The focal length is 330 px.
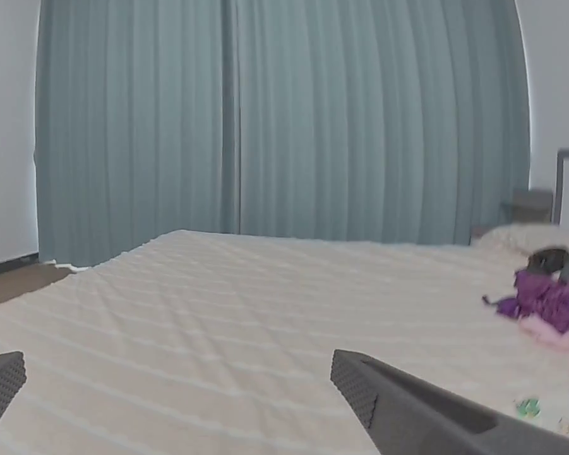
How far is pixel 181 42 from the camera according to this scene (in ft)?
5.78

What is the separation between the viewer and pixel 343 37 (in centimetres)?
172.2

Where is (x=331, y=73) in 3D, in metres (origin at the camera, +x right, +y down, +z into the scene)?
(0.297, -0.838, 1.757)

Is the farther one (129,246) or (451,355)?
(129,246)

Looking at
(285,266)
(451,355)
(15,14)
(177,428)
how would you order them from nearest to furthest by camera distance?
(177,428)
(451,355)
(285,266)
(15,14)

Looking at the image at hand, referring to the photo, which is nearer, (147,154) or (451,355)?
(451,355)

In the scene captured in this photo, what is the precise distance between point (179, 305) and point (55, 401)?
40.8cm

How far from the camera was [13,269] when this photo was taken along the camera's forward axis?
6.016 ft

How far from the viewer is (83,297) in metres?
0.70

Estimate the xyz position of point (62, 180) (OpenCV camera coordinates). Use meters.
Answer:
(-1.546, -0.320, 1.933)

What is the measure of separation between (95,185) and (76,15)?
1.31 m

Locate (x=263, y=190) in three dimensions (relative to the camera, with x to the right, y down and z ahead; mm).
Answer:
(-115, -210, 1876)

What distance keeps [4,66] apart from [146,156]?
126.9cm

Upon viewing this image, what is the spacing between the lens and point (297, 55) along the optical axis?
1.75 meters

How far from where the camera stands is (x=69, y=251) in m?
2.01

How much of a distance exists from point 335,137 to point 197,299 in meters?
1.32

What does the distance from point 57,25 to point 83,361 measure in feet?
8.34

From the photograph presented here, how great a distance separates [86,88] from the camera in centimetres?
182.2

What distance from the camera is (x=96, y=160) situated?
1.90 meters

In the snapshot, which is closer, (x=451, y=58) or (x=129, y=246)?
(x=451, y=58)

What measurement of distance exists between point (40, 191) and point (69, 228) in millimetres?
390

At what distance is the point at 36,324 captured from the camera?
20.82 inches

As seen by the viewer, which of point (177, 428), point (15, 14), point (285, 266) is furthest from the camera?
point (15, 14)
